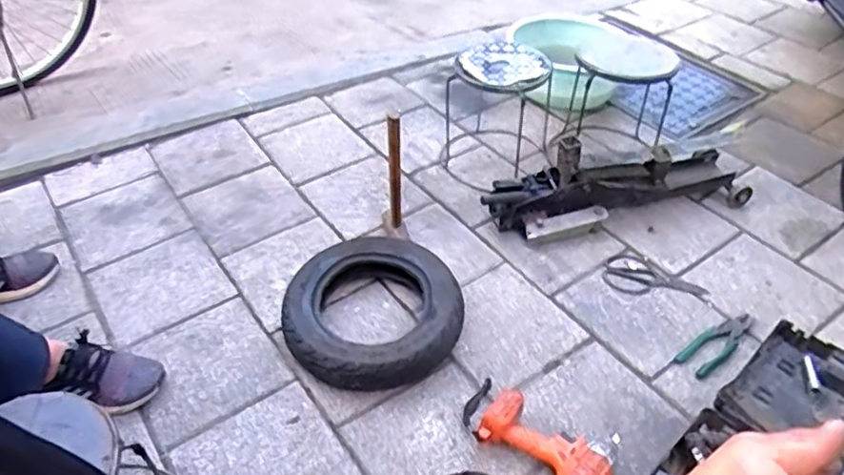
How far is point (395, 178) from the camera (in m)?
1.224
